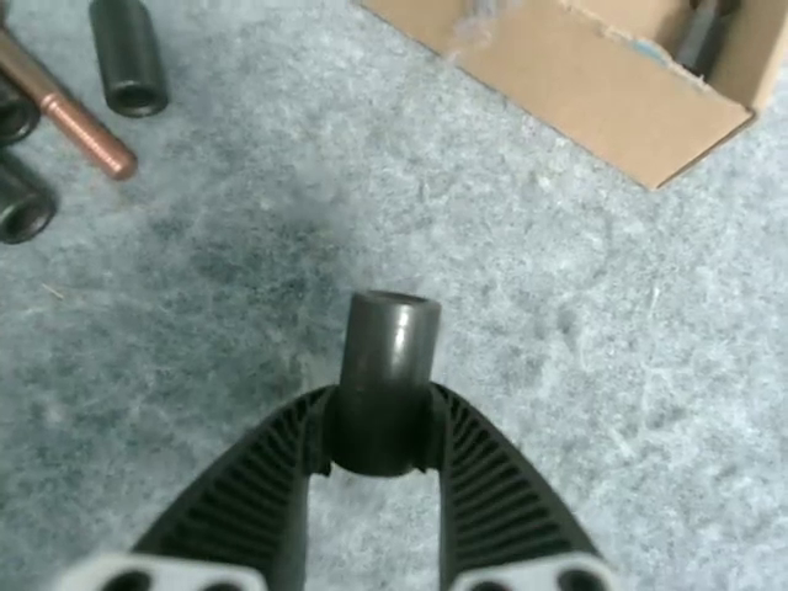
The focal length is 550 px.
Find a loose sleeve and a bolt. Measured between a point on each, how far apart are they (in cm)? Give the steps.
Loose sleeve: pixel (126, 56), depth ≈ 16.7 cm
Bolt: pixel (68, 113), depth ≈ 16.2 cm
Offset in the image plane ≈ 2.4 cm
Depth offset = 16.7 - 16.2 = 0.5 cm
Total distance = √(offset in the image plane² + depth offset²) = √(2.4² + 0.5²) = 2.5 cm
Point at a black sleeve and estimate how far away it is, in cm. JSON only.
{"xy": [385, 351], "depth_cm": 10.8}
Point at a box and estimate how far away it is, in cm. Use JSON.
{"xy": [579, 68], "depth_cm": 18.1}
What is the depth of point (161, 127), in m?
0.177
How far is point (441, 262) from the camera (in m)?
0.184
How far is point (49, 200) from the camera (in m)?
0.158
